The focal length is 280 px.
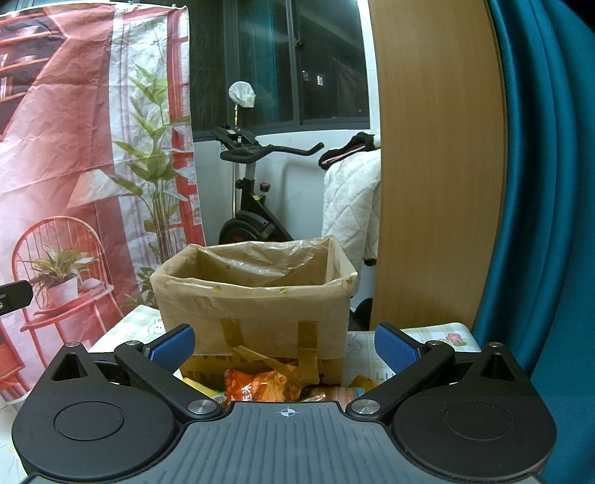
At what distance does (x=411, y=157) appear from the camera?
1.982 ft

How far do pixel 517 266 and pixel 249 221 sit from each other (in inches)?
49.64

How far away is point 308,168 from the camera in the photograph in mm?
1531

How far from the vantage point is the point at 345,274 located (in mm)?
406

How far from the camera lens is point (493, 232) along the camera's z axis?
0.540 metres

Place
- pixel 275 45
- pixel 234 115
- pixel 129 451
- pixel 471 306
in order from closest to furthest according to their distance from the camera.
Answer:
1. pixel 129 451
2. pixel 471 306
3. pixel 275 45
4. pixel 234 115

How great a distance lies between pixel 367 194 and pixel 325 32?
124.3cm

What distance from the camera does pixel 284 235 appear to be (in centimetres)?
141.9

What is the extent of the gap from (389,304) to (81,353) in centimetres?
82.0

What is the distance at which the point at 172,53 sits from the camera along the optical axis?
3.097ft

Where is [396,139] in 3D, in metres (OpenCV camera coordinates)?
(0.268, -0.293, 0.610)

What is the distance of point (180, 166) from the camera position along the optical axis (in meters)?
1.173

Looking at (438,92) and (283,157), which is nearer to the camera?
(438,92)

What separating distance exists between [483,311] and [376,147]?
655 mm

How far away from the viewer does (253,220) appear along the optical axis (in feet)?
4.810

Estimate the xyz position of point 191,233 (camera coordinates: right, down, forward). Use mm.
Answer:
(-473, -121, 1302)

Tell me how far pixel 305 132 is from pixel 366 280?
898 mm

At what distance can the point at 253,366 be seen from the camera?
42.8cm

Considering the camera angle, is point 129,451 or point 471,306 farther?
point 471,306

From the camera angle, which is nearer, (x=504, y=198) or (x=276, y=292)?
(x=276, y=292)

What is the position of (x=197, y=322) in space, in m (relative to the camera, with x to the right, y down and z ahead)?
(-0.139, 0.098, 0.402)

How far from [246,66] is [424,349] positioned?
221.5cm

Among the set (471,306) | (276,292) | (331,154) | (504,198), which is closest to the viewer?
(276,292)
